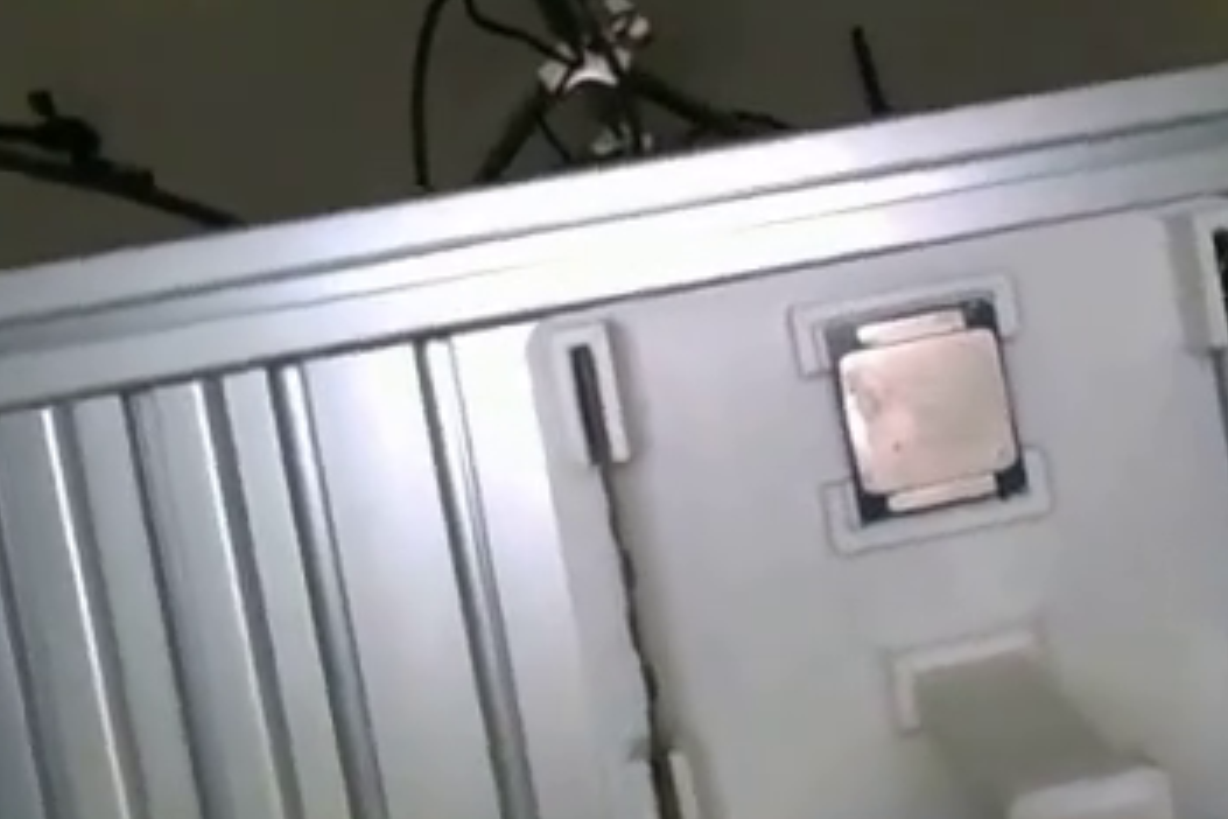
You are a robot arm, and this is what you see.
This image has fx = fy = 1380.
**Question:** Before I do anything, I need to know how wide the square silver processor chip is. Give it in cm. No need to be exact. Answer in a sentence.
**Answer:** To fit around the square silver processor chip, the fingers should spread 4 centimeters.

